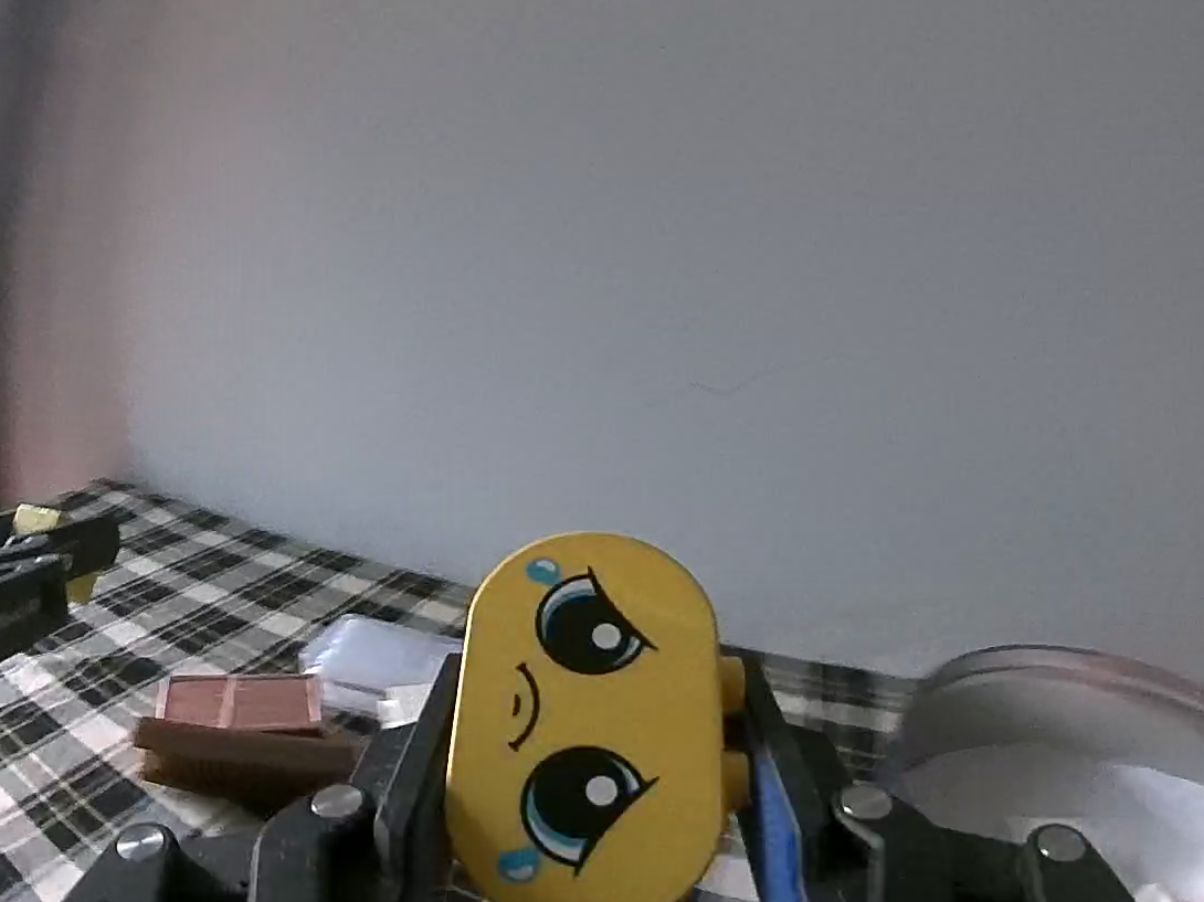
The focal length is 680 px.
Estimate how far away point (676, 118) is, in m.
0.337
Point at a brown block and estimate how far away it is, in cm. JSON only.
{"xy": [250, 714], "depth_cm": 23.2}
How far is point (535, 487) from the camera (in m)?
0.411
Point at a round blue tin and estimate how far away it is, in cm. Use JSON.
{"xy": [783, 862], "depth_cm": 7.1}
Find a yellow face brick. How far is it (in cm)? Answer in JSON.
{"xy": [581, 747], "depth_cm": 8.5}
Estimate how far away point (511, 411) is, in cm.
40.4
